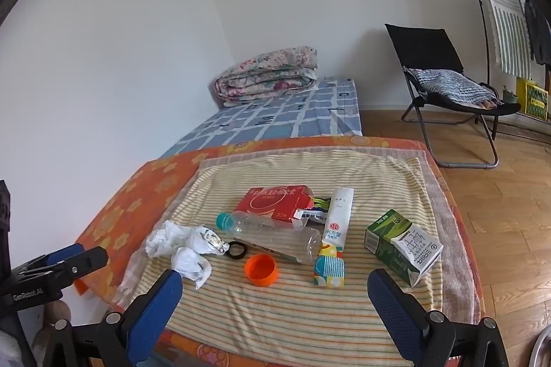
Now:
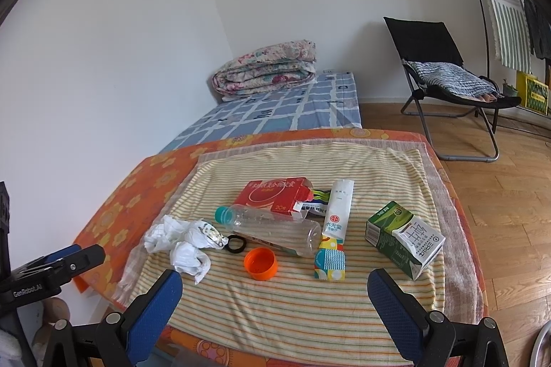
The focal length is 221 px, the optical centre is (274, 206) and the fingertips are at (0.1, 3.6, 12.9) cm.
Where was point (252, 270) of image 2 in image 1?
[252, 276]
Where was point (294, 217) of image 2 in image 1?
[294, 224]
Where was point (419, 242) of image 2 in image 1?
[418, 249]
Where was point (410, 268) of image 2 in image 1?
[408, 275]
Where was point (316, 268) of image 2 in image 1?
[315, 275]
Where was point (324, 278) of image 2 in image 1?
[323, 285]
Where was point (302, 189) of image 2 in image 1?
[303, 197]
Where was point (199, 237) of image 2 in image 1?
[200, 242]
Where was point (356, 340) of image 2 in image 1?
[354, 346]
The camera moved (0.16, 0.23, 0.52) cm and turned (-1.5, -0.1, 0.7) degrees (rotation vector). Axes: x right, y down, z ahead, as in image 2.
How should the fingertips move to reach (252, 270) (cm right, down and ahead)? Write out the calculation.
In image 1: (252, 276)
Lens distortion: small
Without the rotation = (252, 276) rotated by (1.5, 0.1, -0.7) degrees = (253, 270)
Disparity in x = 253 - 252 = 1 px, too small to triangulate
Depth ≈ 31.0 cm
Right of the camera ≈ -3.3 cm
Down from the camera ≈ 9.3 cm
Offset = (right, down, depth) - fingertips = (-3.3, 9.3, 31.0) - (0.1, 3.6, 12.9) = (-3.4, 5.7, 18.1) cm
Between the fingers? no
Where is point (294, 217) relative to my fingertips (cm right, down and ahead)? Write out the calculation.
In image 1: (294, 224)
Lens distortion: small
Without the rotation = (294, 224) rotated by (1.5, 0.1, -0.7) degrees = (295, 218)
Disparity in x = 295 - 294 = 1 px, too small to triangulate
Depth ≈ 34.0 cm
Right of the camera = (x - centre x) · depth / focal length = (294 - 274) · 34.0 / 221 = 3.1 cm
Down from the camera = (y - centre y) · depth / focal length = (217 - 206) · 34.0 / 221 = 1.7 cm
Offset = (right, down, depth) - fingertips = (3.1, 1.7, 34.0) - (0.1, 3.6, 12.9) = (3.0, -1.9, 21.1) cm
Between the fingers? no
